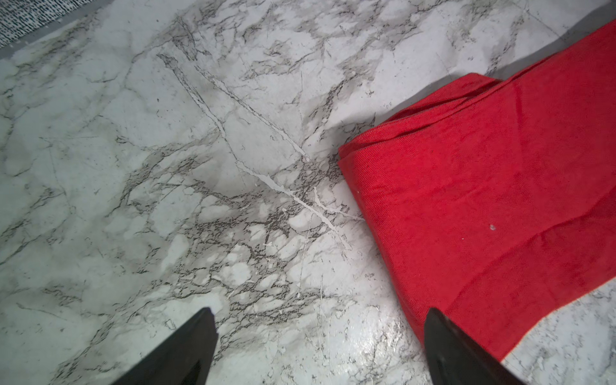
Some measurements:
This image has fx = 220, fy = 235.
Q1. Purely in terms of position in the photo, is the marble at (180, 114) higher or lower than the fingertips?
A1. The marble at (180, 114) is higher in the photo.

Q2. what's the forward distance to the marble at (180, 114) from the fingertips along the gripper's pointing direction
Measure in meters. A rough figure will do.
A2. Roughly 0.19 meters.

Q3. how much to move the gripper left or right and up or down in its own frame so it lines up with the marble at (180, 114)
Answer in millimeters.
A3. The gripper should go 150 millimeters left and 56 millimeters up.

